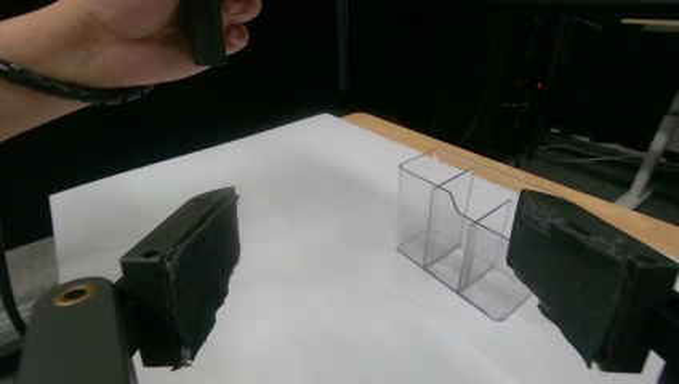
Operator: the point at (609, 48) vs the point at (314, 341), which is further away
Robot: The point at (609, 48)
Operator: In terms of distance to the camera, which is greater: the point at (58, 32) or the point at (333, 88)?
Robot: The point at (333, 88)
Operator: What's the distance from my viewpoint to the point at (112, 154)?
Robot: 128 cm
Operator: please estimate depth for the point at (260, 109)
Robot: 148 cm
Operator: depth from camera for the point at (460, 202)
Robot: 33 cm
